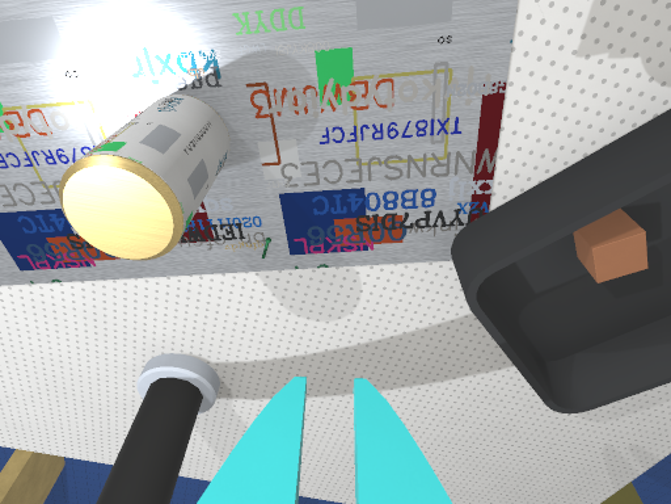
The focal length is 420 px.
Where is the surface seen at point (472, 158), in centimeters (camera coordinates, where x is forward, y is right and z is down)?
(33.2, 10.8, -7.4)

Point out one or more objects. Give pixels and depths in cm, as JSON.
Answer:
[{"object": "bin", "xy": [555, 289], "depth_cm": 40.2}, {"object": "cube", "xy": [612, 247], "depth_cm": 32.8}, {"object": "can", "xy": [146, 179], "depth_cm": 21.6}]

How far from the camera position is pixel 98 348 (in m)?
0.474

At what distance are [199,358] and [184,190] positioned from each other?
0.298m

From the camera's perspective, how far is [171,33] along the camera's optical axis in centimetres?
28.6

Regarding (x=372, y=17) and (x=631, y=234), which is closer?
(x=372, y=17)

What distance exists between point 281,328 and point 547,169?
0.962 ft

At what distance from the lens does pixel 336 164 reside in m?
0.338

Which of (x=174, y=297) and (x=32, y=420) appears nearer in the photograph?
(x=174, y=297)

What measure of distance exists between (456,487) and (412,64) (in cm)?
60.4

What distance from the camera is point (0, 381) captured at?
1.680 ft

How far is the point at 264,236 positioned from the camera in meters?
0.380

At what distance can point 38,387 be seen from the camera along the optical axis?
0.518 m

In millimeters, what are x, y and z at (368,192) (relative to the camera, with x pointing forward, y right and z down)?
(351, 28, -50)

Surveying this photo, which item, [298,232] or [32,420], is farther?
[32,420]

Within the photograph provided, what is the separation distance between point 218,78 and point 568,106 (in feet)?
0.840

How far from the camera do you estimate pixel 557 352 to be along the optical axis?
1.483 feet

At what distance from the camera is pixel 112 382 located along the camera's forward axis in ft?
1.667
